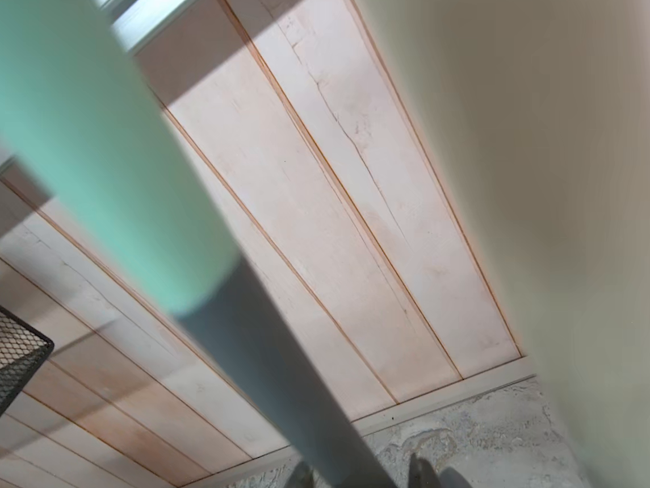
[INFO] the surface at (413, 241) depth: 31.5 cm.
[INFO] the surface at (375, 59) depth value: 25.2 cm.
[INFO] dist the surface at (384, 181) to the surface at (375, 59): 7.9 cm.
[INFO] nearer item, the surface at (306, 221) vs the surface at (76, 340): The surface at (306, 221).
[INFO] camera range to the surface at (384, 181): 29.2 cm.
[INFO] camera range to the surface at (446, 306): 34.4 cm.
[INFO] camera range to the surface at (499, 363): 37.0 cm.
